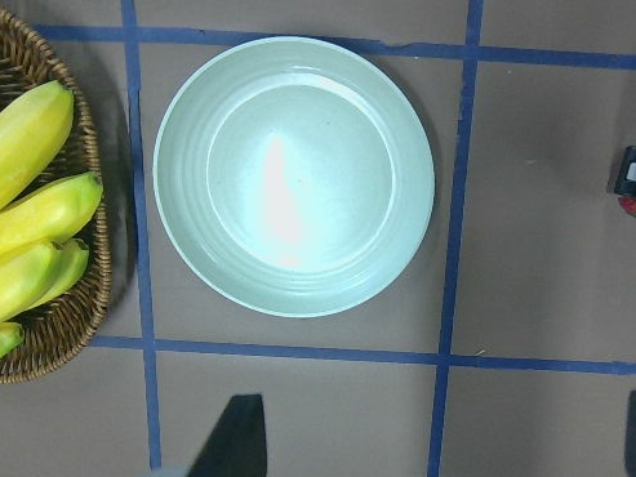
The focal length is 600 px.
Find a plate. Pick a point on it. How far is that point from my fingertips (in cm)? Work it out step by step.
Where the fingertips would meet: pixel (444, 404), depth ≈ 15.9 cm
Plate: pixel (294, 164), depth ≈ 43.9 cm
Ahead = object depth − fingertip depth = 43.9 − 15.9 = 28.0 cm
Right of the fingertips ≈ -8.9 cm
Down from the fingertips ≈ -10.7 cm
Total distance = √(ahead² + right² + down²) = √(28.0² + (-8.9)² + (-10.7)²) = 31.3 cm
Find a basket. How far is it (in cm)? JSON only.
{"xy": [17, 59], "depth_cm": 41.2}
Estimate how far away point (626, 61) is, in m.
0.424
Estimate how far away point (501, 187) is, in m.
0.449
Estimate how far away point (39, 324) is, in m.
0.461
